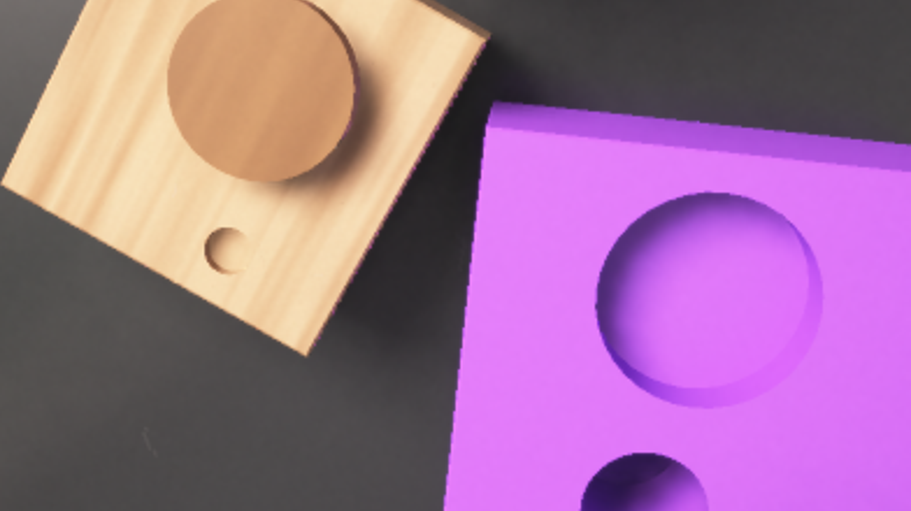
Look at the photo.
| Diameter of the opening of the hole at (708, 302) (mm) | 35 |
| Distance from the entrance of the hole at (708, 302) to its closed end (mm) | 10 |
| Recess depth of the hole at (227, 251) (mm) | 3 |
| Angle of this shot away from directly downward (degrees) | 13 |
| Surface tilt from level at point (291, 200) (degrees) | 0 |
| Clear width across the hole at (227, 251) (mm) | 8 |
